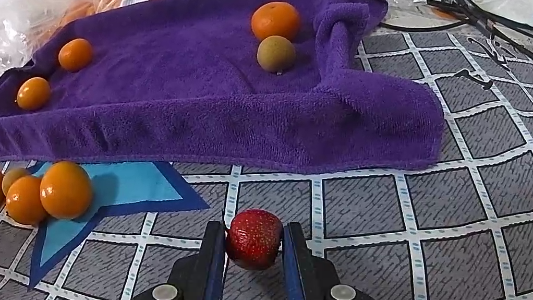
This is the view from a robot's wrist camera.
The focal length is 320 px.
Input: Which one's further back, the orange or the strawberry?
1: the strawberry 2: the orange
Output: 2
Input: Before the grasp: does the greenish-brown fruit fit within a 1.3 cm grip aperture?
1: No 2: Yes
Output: 1
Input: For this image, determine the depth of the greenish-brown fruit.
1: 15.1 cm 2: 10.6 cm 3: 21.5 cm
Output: 3
